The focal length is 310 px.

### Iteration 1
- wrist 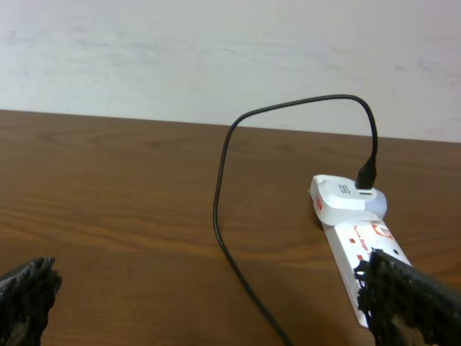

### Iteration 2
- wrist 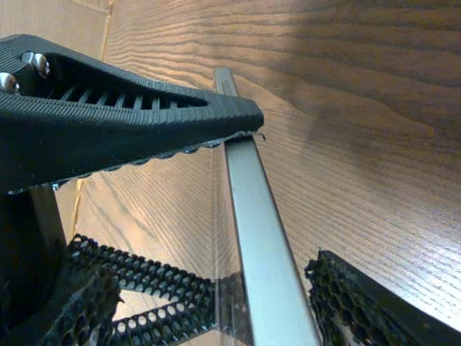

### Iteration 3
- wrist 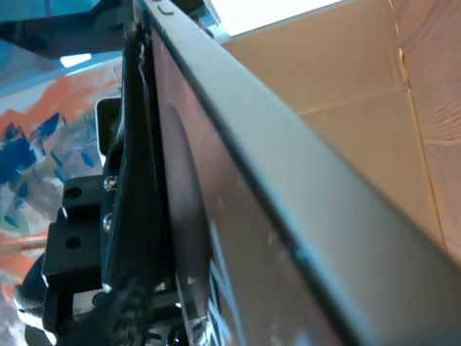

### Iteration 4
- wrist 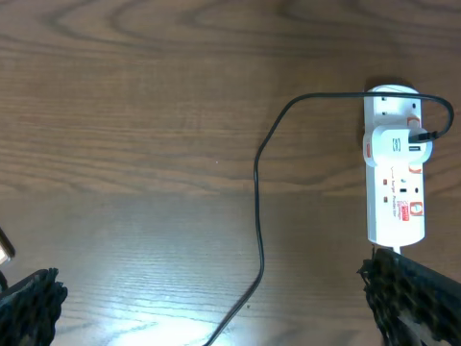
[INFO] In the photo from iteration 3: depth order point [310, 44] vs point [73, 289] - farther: point [310, 44]
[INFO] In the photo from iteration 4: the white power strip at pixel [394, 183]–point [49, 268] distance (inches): 18.8
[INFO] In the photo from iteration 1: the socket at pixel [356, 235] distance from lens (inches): 12.6
